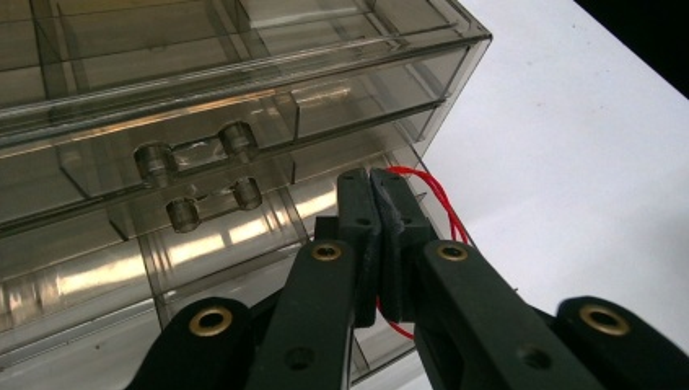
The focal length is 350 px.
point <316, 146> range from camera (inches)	5.7
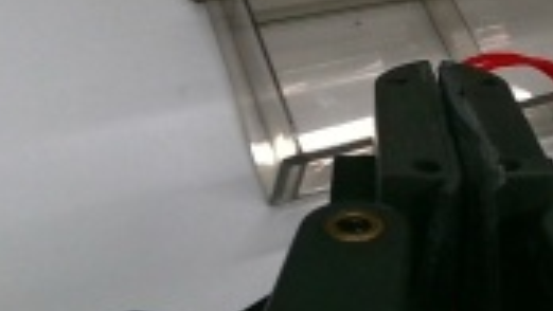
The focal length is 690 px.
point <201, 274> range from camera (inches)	7.8
